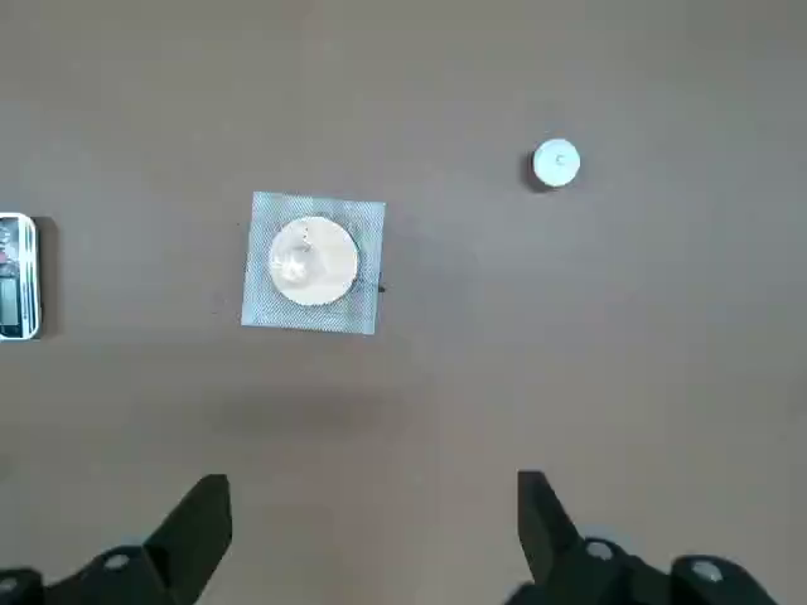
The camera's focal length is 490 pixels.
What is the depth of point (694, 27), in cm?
57.5
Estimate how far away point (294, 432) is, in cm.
60.1
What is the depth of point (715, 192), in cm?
58.4
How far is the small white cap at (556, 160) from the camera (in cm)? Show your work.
Actual span ≈ 5.4 cm
Endpoints: (556, 139), (556, 187)
Apparent span = 187 - 139 = 48 px
Distance from the camera = focal length × actual span / apparent span = 490 × 5.4 / 48 = 55.1 cm
